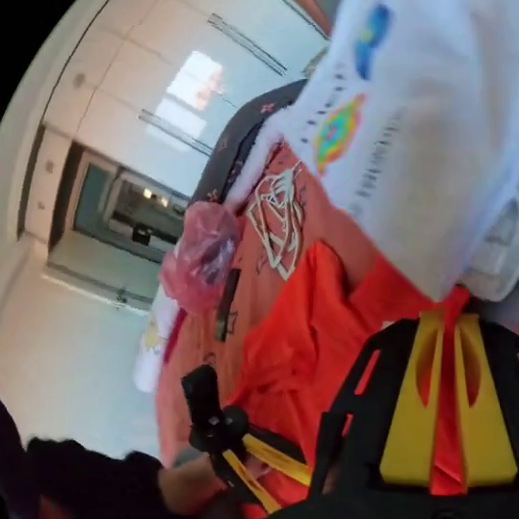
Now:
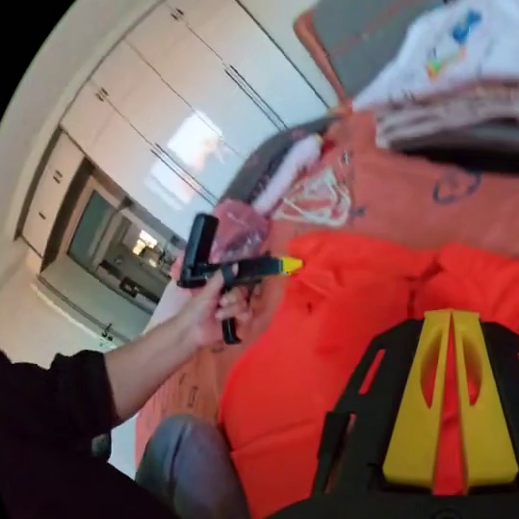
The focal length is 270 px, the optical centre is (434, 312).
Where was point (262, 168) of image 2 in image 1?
[232, 152]
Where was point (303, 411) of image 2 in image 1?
[268, 487]
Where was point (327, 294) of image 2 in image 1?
[273, 388]
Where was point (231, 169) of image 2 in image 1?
[226, 119]
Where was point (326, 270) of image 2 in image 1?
[269, 362]
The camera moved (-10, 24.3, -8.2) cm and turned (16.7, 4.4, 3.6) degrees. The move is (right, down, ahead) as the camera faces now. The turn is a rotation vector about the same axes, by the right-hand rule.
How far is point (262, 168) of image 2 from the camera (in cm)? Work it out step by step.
Same point in image 1: (232, 152)
Lens distortion: too large to triangulate
Depth ~ 76.6 cm
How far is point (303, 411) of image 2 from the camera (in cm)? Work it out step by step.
Same point in image 1: (268, 487)
Lens distortion: too large to triangulate
Depth ~ 28.8 cm
